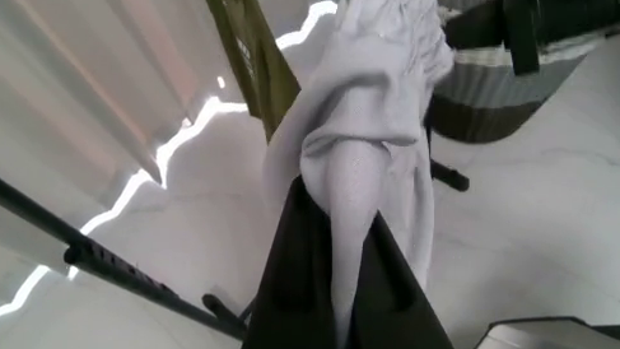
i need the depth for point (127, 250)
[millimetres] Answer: Approx. 1325 mm.
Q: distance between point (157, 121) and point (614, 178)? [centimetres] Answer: Approx. 139.7 cm.
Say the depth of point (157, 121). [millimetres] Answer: Approx. 1391 mm.
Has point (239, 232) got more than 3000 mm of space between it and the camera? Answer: No.
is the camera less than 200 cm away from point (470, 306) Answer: Yes.
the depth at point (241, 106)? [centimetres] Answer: Approx. 154.5 cm.
